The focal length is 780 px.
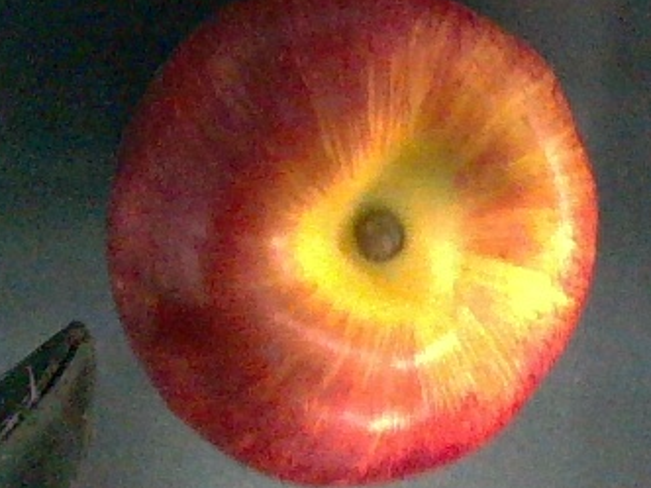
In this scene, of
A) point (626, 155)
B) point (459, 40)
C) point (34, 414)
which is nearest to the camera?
point (34, 414)

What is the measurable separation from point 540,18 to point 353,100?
0.281 feet

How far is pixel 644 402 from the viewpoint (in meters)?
0.185

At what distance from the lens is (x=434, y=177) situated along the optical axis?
104mm

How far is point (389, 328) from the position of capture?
0.345 ft

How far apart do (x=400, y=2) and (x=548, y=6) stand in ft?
0.250

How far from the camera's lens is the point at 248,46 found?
103mm

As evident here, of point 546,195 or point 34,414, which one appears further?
point 546,195

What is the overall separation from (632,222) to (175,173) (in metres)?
0.117

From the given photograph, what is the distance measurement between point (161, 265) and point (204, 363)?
1.4 cm

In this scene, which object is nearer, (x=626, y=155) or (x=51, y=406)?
(x=51, y=406)

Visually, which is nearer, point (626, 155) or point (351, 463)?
point (351, 463)

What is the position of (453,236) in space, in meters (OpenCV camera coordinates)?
(0.017, -0.001, 0.106)

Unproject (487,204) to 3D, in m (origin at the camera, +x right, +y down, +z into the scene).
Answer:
(0.022, -0.005, 0.105)

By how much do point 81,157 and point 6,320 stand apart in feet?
0.118

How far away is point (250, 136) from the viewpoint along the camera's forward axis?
0.101 meters

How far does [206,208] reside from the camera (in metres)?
0.102

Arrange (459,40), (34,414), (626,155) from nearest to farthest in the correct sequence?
(34,414), (459,40), (626,155)

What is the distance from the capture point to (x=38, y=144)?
6.17 inches

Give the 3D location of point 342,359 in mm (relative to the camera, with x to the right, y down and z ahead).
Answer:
(2, 15, 104)

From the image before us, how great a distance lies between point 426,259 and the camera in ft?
0.346

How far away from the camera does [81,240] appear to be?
0.528 ft
